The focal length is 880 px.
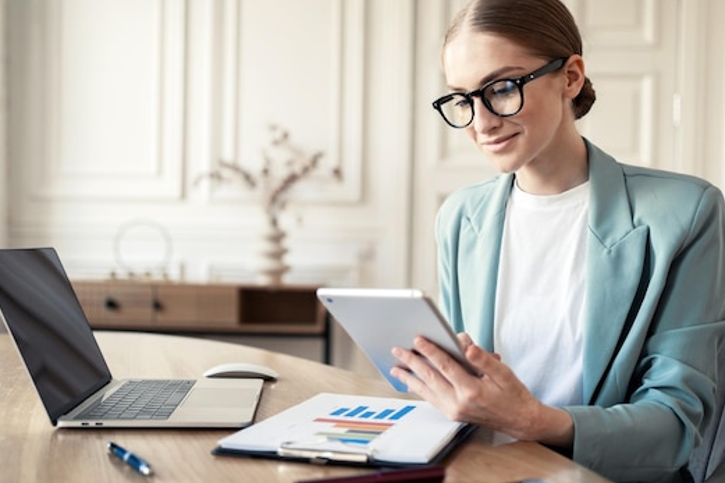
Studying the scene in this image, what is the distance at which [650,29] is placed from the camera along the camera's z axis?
12.6 feet

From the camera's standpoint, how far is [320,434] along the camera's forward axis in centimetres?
103

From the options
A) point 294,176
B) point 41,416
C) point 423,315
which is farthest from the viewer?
point 294,176

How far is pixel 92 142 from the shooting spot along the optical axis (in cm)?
397

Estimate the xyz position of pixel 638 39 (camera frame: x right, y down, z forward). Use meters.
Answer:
(1.21, -0.88, 3.85)

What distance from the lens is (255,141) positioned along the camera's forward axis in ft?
12.9

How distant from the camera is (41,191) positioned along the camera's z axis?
3966mm

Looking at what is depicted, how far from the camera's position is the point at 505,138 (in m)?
1.33

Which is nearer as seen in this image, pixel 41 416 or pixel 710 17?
pixel 41 416

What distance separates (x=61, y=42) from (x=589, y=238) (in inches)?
128

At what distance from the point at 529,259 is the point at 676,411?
38cm

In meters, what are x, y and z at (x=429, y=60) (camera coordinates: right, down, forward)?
(0.29, -0.80, 3.89)

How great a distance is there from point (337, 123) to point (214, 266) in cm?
83

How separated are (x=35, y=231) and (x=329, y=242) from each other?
132cm

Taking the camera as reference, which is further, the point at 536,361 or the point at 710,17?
the point at 710,17

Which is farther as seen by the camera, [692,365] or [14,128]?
[14,128]

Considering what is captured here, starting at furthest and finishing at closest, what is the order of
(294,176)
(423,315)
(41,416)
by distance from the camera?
(294,176)
(41,416)
(423,315)

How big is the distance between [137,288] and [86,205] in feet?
2.30

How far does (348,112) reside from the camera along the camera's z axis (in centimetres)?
391

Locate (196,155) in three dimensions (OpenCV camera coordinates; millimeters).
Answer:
(-736, -384, 3937)

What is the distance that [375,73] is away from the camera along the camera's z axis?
3.91 m

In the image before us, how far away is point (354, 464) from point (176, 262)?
3.09 m

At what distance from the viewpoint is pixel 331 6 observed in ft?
12.8
